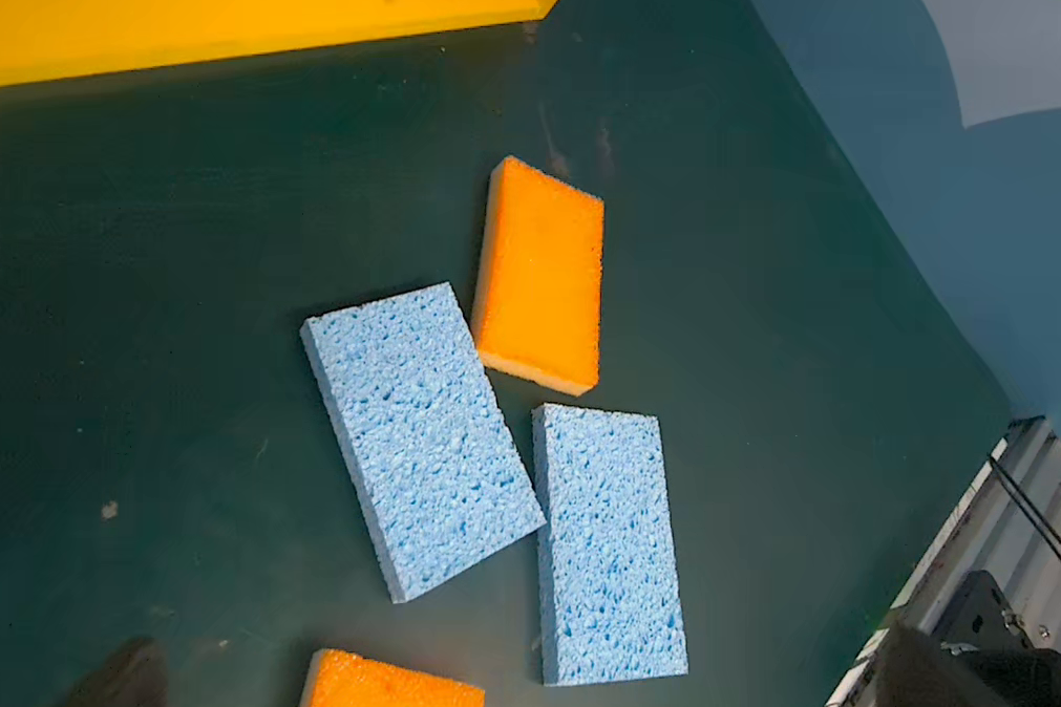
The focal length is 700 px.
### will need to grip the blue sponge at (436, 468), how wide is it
7.5 cm

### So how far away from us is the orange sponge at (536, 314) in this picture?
37.1 cm

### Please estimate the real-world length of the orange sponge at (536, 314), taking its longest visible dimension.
11.3 cm

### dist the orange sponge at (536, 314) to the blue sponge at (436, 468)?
9.4 cm

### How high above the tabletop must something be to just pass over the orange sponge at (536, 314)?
2.1 cm

